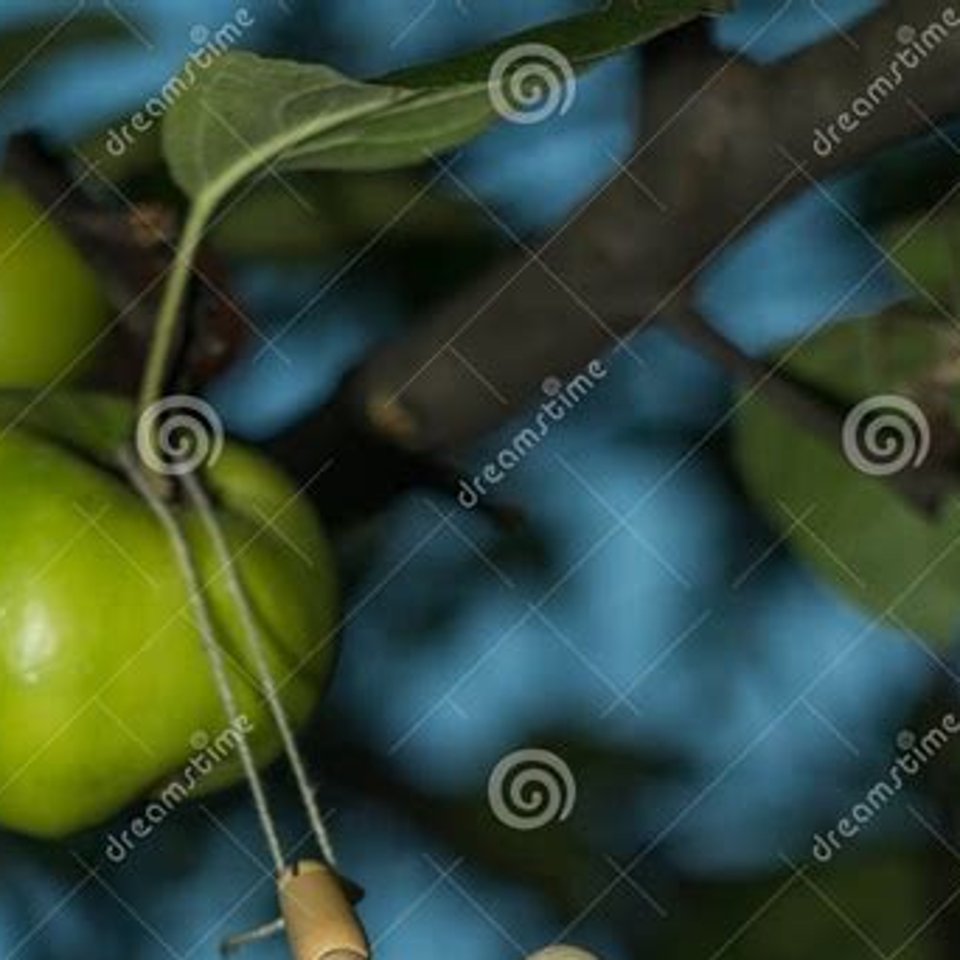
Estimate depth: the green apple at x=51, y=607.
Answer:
About 67.2 cm
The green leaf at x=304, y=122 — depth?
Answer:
About 63.1 cm
